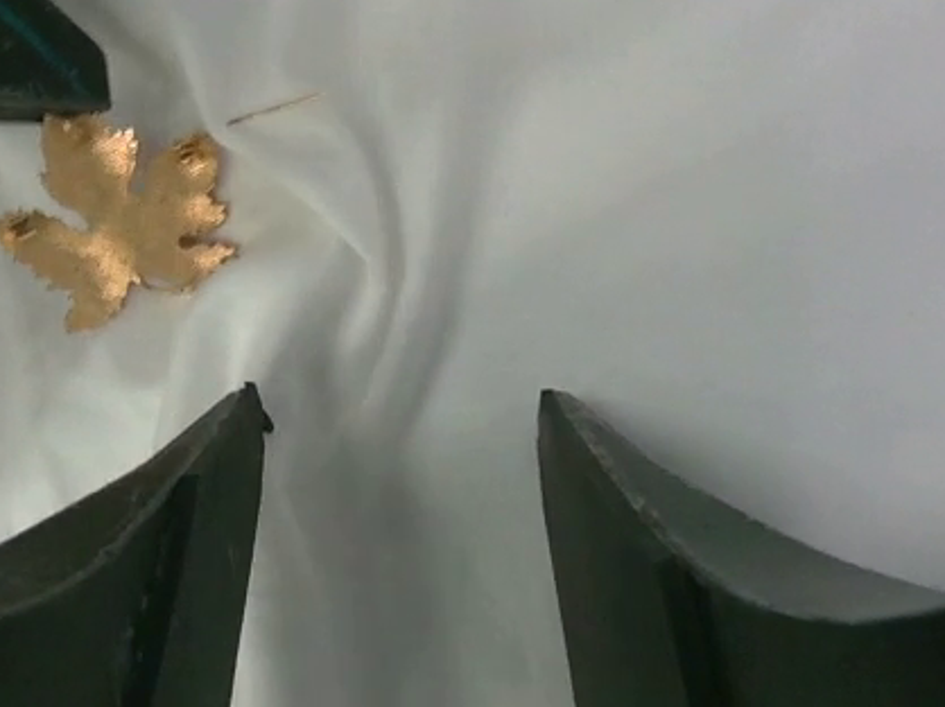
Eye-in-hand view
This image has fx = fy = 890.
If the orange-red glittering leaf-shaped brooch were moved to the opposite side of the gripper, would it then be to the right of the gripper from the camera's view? Yes.
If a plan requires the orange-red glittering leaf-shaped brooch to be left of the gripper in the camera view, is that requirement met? Yes.
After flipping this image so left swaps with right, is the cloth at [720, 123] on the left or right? Left.
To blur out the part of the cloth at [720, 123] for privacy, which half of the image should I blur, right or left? Right.
